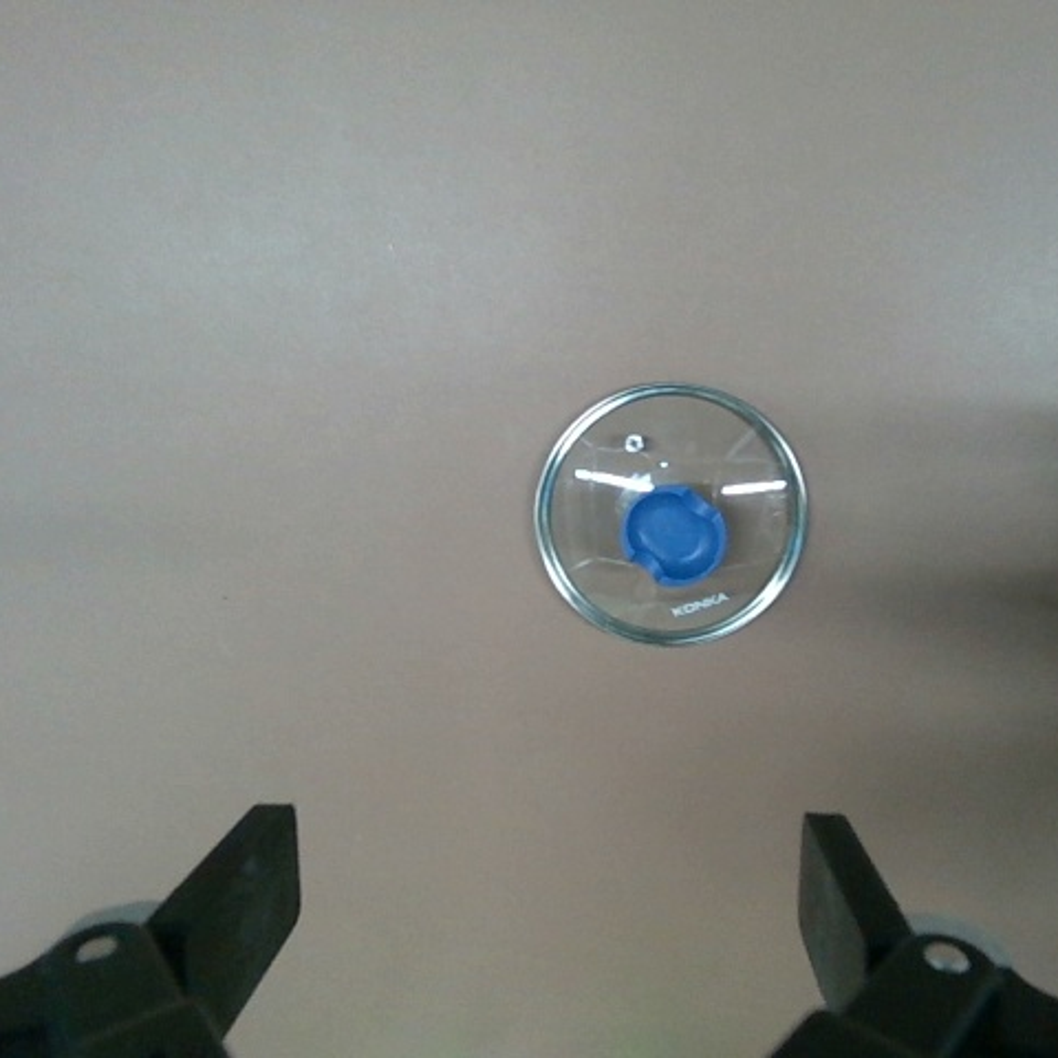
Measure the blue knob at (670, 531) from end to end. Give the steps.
Real size ~ 6.3 cm
Endpoints: (634, 502), (716, 569)
Size in pixels = sqrt((716 - 634)**2 + (569 - 502)**2) = 106 px
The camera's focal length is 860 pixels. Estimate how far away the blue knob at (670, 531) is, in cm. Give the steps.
Depth = focal length * real size / size in pixels = 860 * 6.3 / 106 = 51.1 cm
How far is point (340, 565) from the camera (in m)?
0.571
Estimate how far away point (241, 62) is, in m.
0.505
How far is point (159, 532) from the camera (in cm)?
57.1
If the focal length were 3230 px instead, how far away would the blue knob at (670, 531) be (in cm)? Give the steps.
Depth = focal length * real size / size in pixels = 3230 * 6.3 / 106 = 192.0 cm
